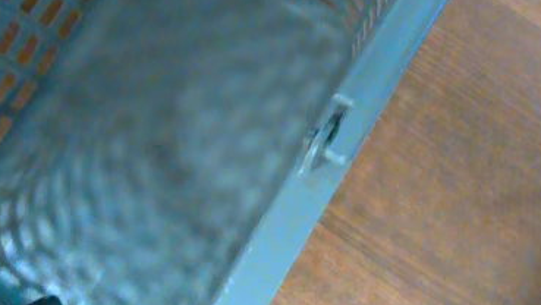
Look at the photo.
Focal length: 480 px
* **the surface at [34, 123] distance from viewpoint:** 43.6 centimeters
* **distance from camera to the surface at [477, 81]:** 43.2 centimeters
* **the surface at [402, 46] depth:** 15.6 centimeters
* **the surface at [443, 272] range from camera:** 41.4 centimeters
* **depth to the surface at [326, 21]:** 41.4 centimeters
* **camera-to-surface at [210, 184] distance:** 41.6 centimeters
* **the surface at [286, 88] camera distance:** 41.4 centimeters
